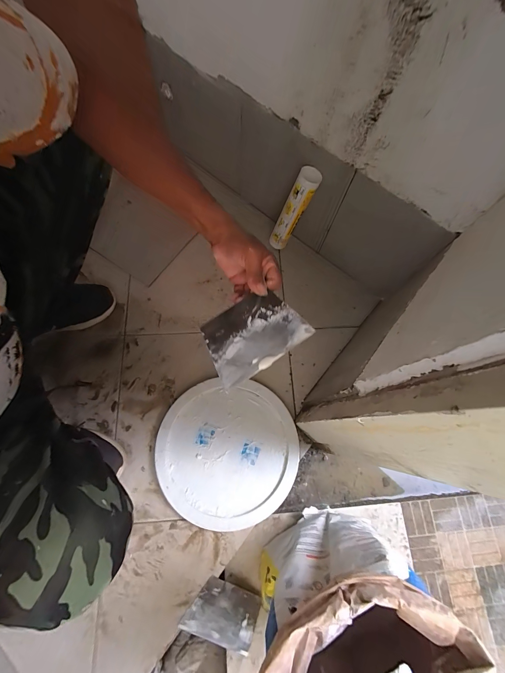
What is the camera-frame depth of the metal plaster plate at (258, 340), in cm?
39.5
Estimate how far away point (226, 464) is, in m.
0.585
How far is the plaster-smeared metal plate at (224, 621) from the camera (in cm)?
52.9
